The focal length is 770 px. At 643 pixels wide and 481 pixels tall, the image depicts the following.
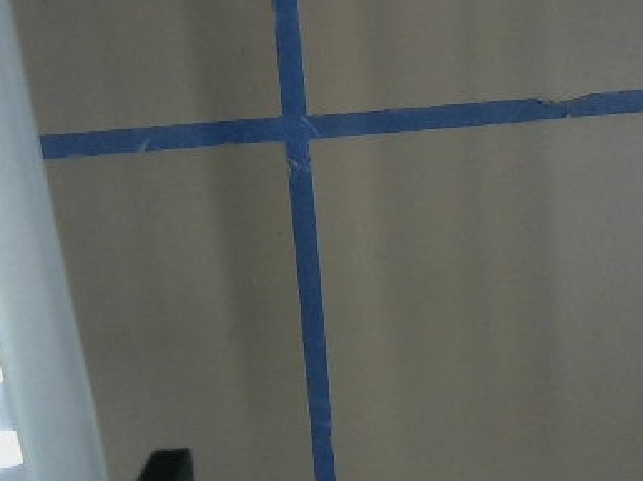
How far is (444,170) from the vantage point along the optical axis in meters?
0.332

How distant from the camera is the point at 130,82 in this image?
1.029 feet

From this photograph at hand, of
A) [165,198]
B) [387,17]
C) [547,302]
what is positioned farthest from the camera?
[547,302]

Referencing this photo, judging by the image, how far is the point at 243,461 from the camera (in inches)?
14.85

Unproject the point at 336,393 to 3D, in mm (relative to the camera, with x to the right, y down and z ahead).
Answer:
(7, 71, 367)

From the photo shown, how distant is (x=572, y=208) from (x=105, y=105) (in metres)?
0.205

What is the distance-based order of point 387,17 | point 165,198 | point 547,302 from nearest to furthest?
point 387,17
point 165,198
point 547,302

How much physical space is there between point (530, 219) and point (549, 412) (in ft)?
0.328

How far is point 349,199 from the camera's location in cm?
33.4

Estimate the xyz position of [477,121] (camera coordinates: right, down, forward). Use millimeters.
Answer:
(67, -51, 325)

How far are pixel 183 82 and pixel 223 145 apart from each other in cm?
3.0

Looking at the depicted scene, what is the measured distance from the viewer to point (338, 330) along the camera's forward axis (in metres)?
0.356

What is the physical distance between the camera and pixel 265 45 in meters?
0.311

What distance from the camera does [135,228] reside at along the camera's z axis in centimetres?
33.5

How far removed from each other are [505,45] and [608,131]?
0.200 ft

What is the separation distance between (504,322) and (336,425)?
3.65 inches

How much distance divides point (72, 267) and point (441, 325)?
16.5 cm

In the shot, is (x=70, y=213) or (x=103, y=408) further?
(x=103, y=408)

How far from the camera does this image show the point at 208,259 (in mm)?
341

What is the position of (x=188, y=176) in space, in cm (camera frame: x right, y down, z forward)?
(-5.6, -2.7, 32.8)

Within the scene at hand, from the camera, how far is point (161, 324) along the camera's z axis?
0.351m

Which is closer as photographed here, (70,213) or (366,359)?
(70,213)

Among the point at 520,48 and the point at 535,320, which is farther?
the point at 535,320
